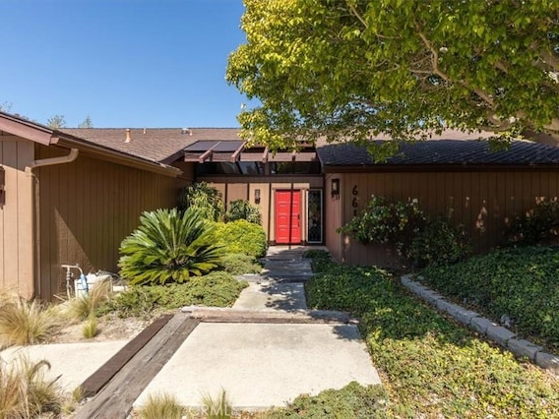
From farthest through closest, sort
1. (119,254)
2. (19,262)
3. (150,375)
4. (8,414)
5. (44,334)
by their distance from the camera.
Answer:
1. (119,254)
2. (19,262)
3. (44,334)
4. (150,375)
5. (8,414)

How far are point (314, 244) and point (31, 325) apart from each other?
9133 millimetres

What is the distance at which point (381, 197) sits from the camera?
26.7ft

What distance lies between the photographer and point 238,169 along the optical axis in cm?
1236

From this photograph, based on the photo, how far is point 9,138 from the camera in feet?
16.7

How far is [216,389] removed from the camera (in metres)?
3.05

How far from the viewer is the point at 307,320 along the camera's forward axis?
4.79 meters

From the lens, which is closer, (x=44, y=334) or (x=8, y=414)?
(x=8, y=414)

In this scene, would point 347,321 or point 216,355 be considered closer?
point 216,355

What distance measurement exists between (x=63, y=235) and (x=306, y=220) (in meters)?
8.07

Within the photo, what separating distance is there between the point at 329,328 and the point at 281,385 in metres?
1.59

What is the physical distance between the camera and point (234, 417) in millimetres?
2657

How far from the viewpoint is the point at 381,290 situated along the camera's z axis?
5505mm

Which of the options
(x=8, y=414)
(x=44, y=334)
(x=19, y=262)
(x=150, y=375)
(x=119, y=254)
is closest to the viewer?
(x=8, y=414)

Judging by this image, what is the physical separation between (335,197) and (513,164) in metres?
4.51

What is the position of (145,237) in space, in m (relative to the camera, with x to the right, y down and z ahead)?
(-2.62, 0.55, 6.42)

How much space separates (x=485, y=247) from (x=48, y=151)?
9793 millimetres

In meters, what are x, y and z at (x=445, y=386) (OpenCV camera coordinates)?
(1.48, 1.57, 2.84)

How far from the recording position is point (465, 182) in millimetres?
8286

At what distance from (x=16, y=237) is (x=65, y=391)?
3.13 meters

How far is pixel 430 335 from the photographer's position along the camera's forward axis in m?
3.71

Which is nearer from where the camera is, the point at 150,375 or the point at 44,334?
the point at 150,375

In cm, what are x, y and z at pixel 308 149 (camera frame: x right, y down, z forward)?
(109, -224, 1198)
